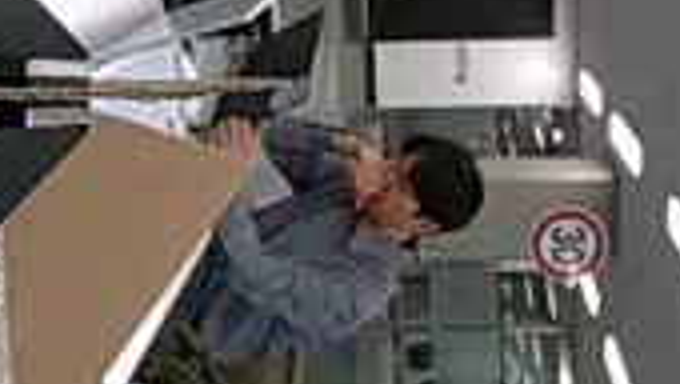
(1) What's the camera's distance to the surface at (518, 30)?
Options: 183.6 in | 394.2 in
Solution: 394.2 in
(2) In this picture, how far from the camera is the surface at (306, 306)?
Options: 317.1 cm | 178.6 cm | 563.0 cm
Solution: 178.6 cm
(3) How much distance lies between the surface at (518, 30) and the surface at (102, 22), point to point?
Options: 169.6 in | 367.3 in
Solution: 367.3 in
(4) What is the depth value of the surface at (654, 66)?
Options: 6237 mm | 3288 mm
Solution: 6237 mm
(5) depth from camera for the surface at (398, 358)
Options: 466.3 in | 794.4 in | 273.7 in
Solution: 466.3 in
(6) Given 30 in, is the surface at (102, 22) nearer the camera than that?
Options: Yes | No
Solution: No
